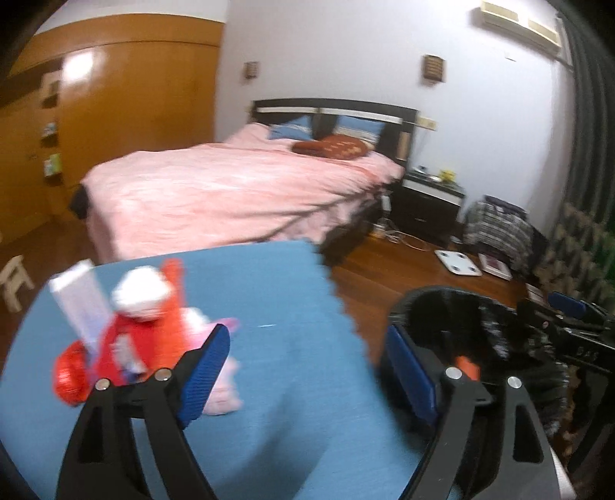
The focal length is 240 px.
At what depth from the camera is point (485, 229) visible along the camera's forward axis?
1458mm

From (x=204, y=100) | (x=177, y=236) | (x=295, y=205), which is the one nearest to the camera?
(x=177, y=236)

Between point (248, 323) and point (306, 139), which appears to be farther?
point (306, 139)

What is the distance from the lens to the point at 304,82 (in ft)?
6.566

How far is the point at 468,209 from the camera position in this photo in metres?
1.611

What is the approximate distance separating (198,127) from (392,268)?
3.184 meters

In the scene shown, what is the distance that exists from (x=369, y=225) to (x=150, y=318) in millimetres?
1535

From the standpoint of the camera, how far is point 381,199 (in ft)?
5.117

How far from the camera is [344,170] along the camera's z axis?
114.9 centimetres

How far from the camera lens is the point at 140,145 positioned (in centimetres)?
212.6

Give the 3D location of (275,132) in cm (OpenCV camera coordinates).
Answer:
(-31.5, -126.4, 203.4)

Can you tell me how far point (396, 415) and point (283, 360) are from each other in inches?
5.43

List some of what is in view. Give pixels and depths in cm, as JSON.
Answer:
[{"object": "blue worktop", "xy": [269, 346], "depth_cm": 26.0}]

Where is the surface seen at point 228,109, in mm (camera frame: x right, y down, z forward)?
(-1112, -2158, 2682)

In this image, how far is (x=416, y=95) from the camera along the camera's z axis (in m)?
1.516

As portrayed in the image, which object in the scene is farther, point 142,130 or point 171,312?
point 142,130

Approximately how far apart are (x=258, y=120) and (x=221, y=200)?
2.376 meters

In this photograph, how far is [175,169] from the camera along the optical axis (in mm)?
883
